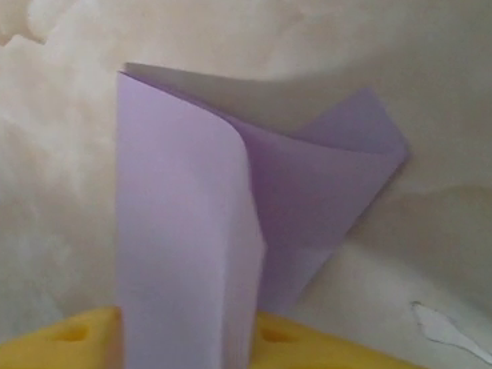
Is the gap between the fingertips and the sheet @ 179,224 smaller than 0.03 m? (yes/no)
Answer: no
